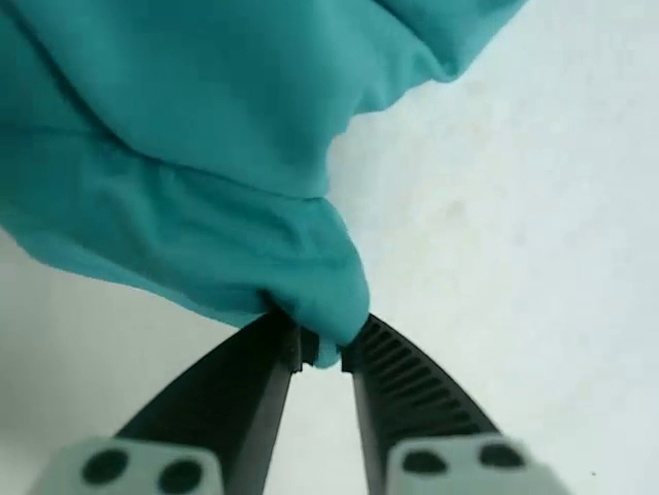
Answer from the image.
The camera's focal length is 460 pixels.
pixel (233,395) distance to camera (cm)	9.3
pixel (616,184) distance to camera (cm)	12.5
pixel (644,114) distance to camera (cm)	11.8
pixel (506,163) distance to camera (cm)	12.4
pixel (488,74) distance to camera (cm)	11.6
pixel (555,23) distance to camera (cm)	11.1
